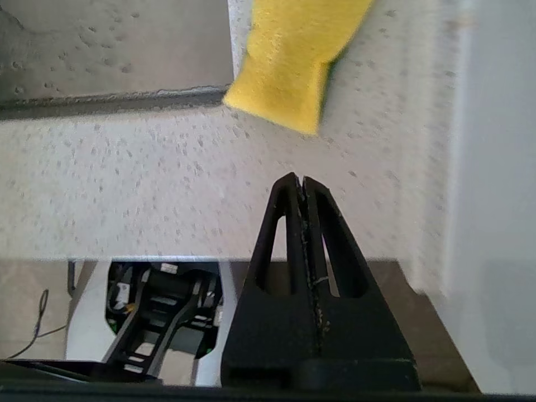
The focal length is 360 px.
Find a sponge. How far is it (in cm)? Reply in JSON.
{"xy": [292, 56], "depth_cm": 20.4}
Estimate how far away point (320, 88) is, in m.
0.212
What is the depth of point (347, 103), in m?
0.221
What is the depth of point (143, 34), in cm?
42.2
